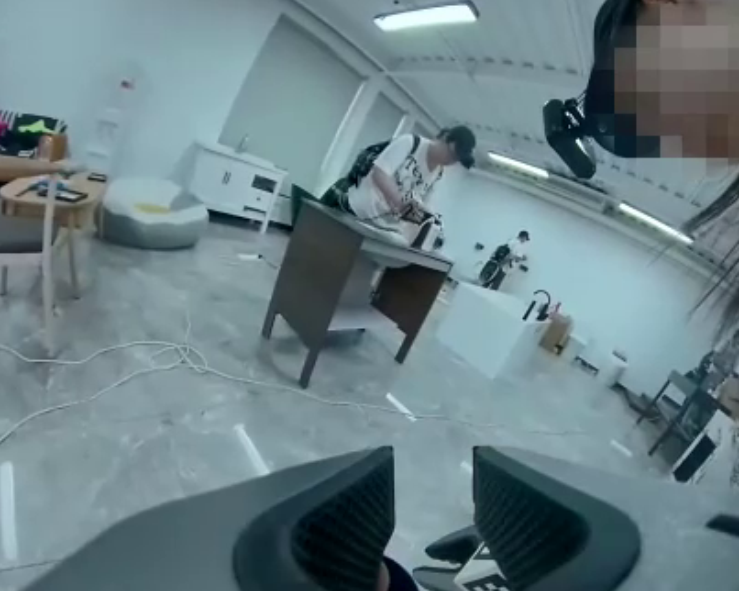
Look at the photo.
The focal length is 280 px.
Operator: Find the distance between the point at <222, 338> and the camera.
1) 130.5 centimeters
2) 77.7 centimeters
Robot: 1
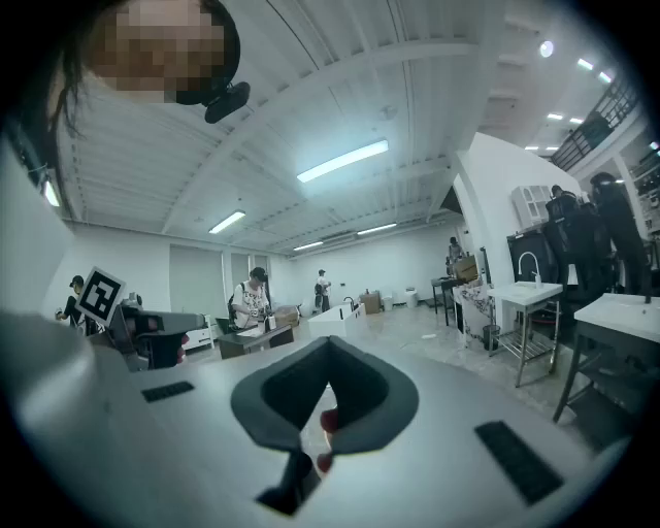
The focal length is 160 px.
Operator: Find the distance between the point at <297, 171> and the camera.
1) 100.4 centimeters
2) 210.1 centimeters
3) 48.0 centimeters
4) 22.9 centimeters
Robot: 2
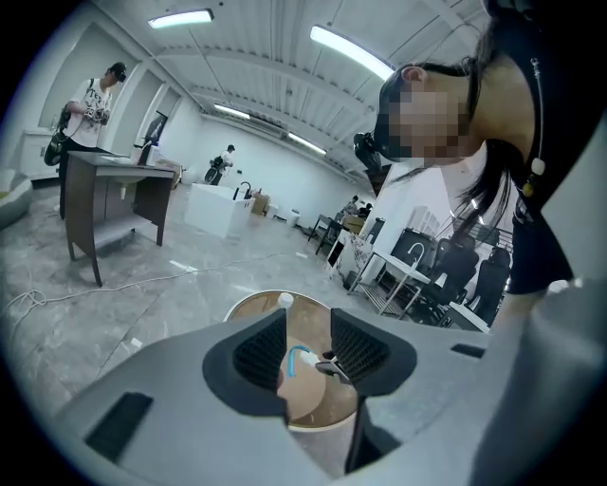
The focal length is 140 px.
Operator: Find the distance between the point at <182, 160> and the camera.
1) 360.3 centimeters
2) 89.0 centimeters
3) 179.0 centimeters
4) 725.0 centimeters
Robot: 1
